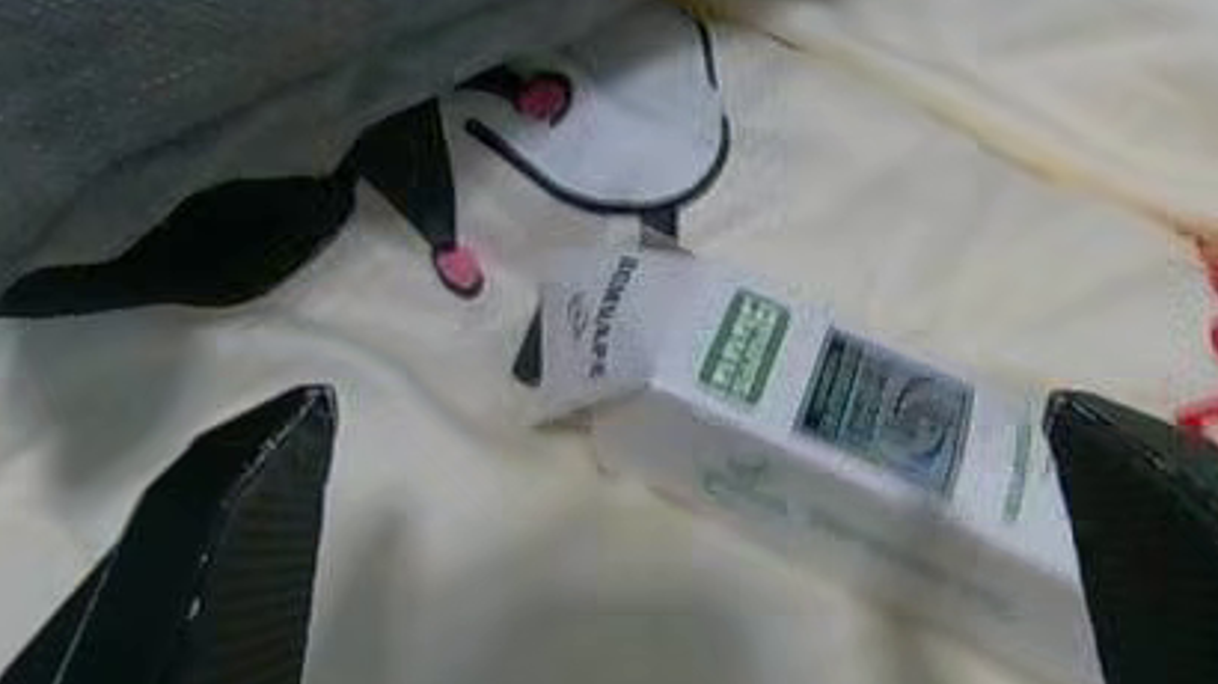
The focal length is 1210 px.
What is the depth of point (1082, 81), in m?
0.228
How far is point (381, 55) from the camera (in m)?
0.158
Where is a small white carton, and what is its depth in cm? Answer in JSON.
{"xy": [898, 474], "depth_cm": 16.8}
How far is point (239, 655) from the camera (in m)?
0.084
